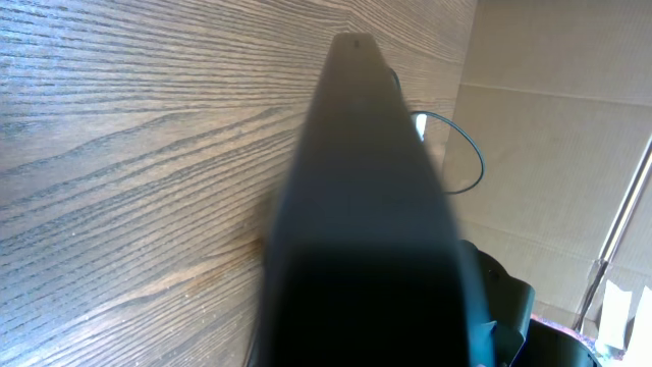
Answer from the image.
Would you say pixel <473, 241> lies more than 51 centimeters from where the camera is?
Yes
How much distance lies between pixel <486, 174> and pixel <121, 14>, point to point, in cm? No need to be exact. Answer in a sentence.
The direct distance between pixel <486, 174> and pixel <121, 14> works out to 93 centimeters.
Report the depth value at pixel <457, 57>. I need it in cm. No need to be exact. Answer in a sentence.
In camera coordinates, pixel <457, 57> has a depth of 81 centimeters.
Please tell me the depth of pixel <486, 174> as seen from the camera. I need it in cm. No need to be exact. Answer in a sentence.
The camera sees pixel <486, 174> at a depth of 92 centimeters.
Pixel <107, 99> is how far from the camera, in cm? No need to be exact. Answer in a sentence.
Relative to the camera, pixel <107, 99> sits at a depth of 18 centimeters.
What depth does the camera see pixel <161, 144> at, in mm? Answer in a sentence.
From the viewpoint of this photo, pixel <161, 144> is 218 millimeters away.
